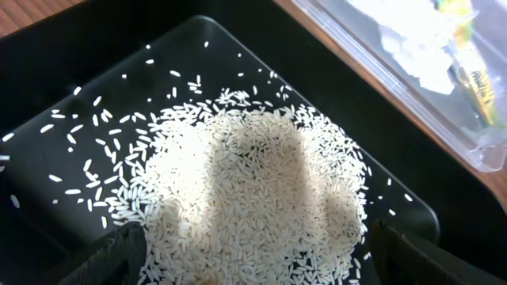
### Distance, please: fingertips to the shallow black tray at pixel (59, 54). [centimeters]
That's about 13.0 cm.

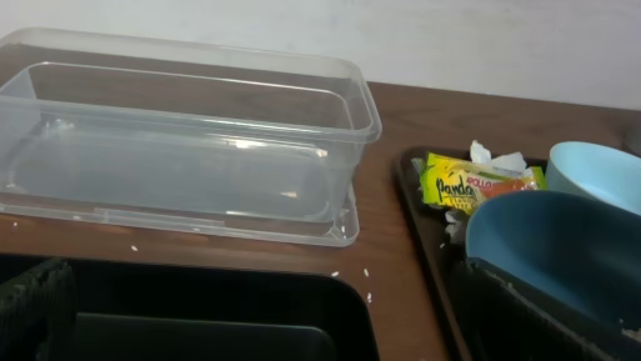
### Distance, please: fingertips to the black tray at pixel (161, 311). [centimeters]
That's about 18.8 cm.

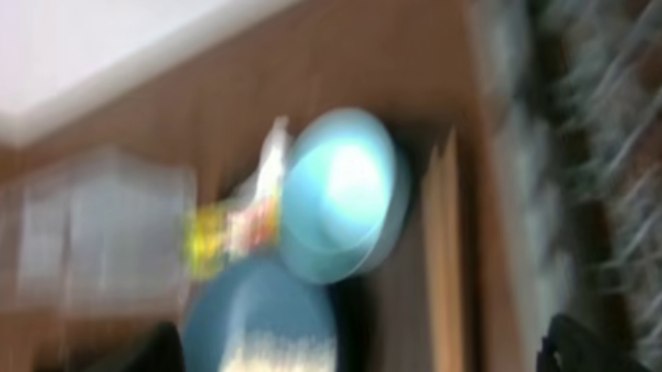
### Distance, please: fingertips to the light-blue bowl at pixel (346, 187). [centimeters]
That's about 36.9 cm.

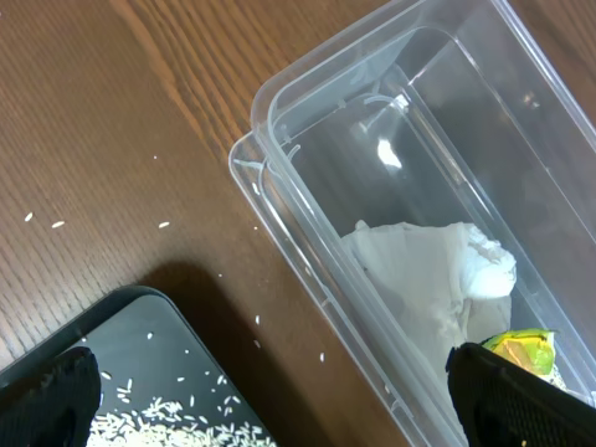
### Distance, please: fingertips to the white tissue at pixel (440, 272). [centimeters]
That's about 19.0 cm.

